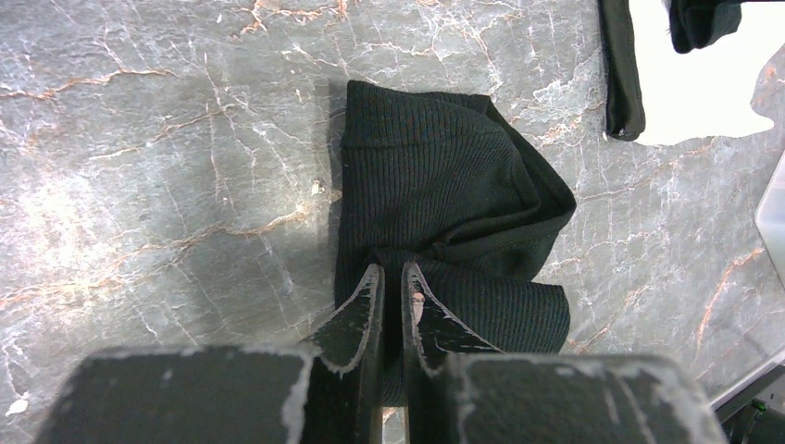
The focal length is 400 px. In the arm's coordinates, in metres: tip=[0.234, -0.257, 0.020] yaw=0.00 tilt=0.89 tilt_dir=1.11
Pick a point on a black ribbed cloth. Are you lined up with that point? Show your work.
Black ribbed cloth: pixel (459, 201)
Going straight down, the gripper lands at: (375, 265)
Error right in the image ≈ 0.032 m
Error up in the image ≈ 0.025 m
Image right, in the arm's axes = (cos(yaw), sin(yaw)) = (cos(0.00), sin(0.00)) = (1.000, 0.000)
Image up, in the arm's axes = (-sin(yaw), cos(yaw)) = (0.000, 1.000)
Move = error right × image right + error up × image up = 0.032 × (1.000, 0.000) + 0.025 × (0.000, 1.000) = (0.032, 0.025) m
Target = tip + move = (0.234, -0.257) + (0.032, 0.025) = (0.266, -0.232) m
Distance to move = √(0.032² + 0.025²) = 0.041 m
Lined up (within 0.02 m)? 0.041 ≥ 0.02, so no
